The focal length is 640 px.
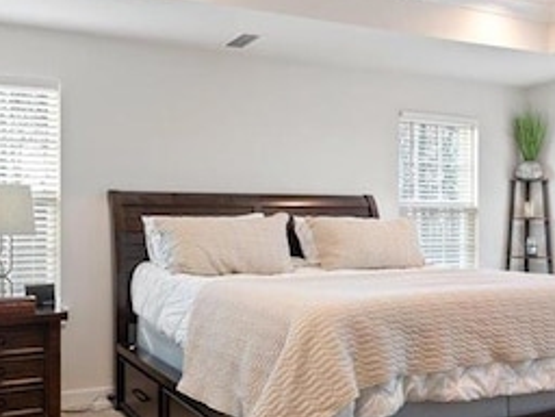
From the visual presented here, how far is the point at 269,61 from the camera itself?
4811mm

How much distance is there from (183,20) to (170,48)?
0.59m

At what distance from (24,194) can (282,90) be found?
7.19 ft

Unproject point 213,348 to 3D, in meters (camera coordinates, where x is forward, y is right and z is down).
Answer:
(2.63, -0.27, 0.59)

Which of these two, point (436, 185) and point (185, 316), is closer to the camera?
point (185, 316)

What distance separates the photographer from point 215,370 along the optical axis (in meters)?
2.57

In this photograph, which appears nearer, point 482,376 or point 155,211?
point 482,376

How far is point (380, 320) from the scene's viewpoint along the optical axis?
2.20 m

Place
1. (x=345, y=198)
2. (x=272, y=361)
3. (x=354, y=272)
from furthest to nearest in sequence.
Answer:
(x=345, y=198)
(x=354, y=272)
(x=272, y=361)

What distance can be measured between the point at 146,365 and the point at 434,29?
2.88m

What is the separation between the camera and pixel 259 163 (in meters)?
4.72

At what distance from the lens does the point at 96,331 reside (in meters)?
4.01

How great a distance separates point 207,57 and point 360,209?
1.63 m

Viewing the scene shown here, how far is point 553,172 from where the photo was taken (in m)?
5.88

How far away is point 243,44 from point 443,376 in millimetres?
2800

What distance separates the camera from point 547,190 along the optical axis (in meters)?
5.93

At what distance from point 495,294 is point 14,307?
237 centimetres

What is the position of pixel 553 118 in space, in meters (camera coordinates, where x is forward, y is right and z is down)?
(5.88, 2.37, -0.77)

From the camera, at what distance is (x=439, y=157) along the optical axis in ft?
18.6

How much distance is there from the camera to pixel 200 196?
4338 mm

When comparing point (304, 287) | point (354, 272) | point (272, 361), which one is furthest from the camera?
point (354, 272)

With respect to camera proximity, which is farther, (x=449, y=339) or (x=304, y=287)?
(x=304, y=287)

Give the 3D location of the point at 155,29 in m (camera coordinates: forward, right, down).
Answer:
(3.97, -0.77, -1.10)
